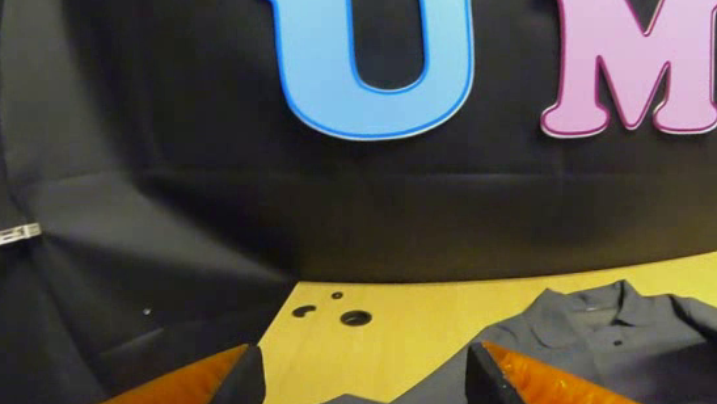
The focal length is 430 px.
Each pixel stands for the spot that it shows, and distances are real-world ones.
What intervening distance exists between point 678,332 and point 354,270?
0.601m

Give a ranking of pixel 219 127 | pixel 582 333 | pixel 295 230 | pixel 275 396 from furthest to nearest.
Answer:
pixel 295 230 > pixel 219 127 > pixel 582 333 > pixel 275 396

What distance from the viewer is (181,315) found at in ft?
2.503

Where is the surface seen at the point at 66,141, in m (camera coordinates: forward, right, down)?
(0.607, -0.518, -0.108)

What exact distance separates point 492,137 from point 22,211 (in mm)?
807

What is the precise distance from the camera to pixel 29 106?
54.5 centimetres

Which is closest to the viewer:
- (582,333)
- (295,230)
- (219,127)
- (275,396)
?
(275,396)

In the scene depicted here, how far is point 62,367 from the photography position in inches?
22.96

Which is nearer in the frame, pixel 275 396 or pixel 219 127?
pixel 275 396

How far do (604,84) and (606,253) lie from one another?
0.373 metres

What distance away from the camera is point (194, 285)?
2.524 feet

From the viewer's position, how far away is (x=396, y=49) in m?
0.578

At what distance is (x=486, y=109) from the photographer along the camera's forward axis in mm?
610

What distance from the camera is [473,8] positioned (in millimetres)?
540

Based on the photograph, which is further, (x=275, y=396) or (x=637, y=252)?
(x=637, y=252)

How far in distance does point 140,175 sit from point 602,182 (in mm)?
829

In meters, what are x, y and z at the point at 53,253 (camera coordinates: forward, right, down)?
(0.604, -0.543, 0.120)

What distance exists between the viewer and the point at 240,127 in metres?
0.659

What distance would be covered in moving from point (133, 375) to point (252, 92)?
2.146ft

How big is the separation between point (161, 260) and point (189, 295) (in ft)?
0.323

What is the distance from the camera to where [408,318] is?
68.3cm

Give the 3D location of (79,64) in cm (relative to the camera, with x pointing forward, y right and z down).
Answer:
(59.6, -50.5, -26.4)
